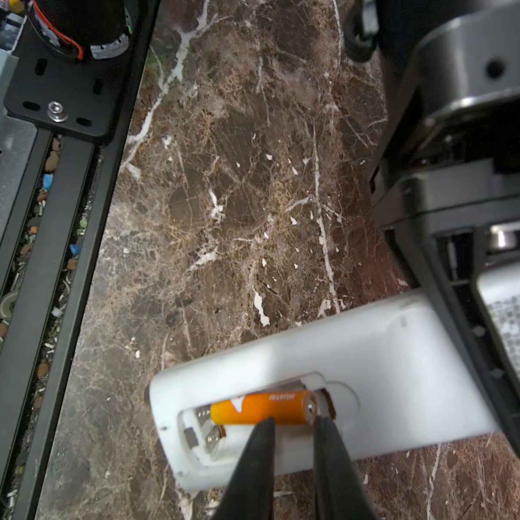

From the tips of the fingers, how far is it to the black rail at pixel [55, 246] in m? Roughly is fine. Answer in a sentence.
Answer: The gap between the jaw tips and the black rail at pixel [55, 246] is about 0.23 metres.
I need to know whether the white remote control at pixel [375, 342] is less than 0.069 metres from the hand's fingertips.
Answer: Yes
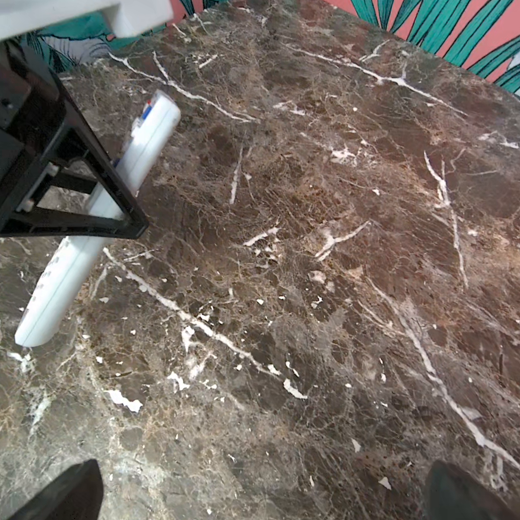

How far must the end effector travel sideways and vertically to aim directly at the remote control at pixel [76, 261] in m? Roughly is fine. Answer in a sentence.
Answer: Before approaching the remote control at pixel [76, 261], the arm must first move 0.12 metres left and 0.01 metres up.
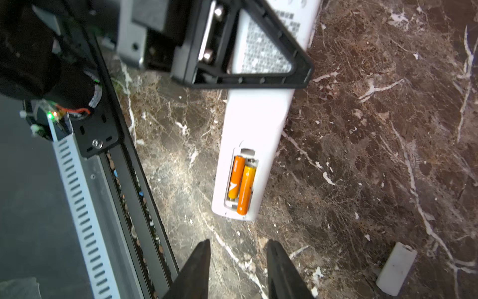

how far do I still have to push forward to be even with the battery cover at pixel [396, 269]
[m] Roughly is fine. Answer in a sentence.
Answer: Along the tool axis, the battery cover at pixel [396, 269] sits beyond the tool tip by 0.06 metres.
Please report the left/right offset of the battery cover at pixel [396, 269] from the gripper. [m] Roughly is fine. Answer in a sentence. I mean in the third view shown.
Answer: Compared with the fingertips, the battery cover at pixel [396, 269] sits off to the side by 0.20 metres right.
